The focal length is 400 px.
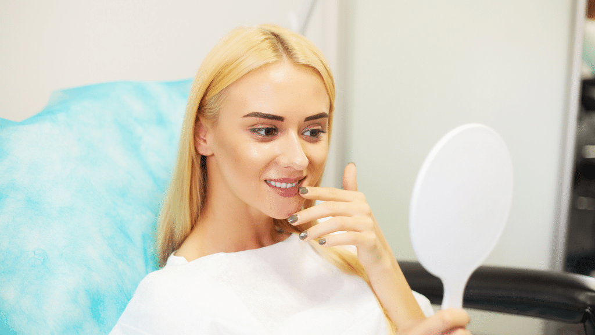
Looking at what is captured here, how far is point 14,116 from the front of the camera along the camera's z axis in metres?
0.70

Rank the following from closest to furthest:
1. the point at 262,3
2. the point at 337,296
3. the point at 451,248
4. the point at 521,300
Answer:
the point at 451,248
the point at 337,296
the point at 521,300
the point at 262,3

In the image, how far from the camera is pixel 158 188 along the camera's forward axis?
0.88 m

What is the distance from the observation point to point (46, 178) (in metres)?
0.68

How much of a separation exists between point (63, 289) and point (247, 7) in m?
0.80

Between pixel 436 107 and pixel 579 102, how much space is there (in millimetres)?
503

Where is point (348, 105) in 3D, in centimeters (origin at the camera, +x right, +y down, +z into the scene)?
(21, -25, 163)

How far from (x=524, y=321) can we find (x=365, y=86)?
1220 millimetres

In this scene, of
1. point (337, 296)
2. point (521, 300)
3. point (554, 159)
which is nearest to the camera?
point (337, 296)

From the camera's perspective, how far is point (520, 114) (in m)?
1.52

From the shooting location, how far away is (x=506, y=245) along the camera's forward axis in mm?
1606

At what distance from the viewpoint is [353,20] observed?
5.18ft

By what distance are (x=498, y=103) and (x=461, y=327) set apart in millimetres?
1151

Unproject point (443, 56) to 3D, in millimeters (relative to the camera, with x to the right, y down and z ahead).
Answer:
(551, -419, 1517)

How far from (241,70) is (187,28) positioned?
1.16 feet

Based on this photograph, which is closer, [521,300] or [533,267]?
[521,300]

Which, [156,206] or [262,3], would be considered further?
[262,3]

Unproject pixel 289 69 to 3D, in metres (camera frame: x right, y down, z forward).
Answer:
(-0.01, -0.17, 0.68)

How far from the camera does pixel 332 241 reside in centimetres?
68

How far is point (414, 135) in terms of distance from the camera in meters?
1.57

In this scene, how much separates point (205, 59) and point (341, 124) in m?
0.94

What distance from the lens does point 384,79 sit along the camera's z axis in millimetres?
1566

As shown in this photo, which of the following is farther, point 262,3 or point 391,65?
point 391,65
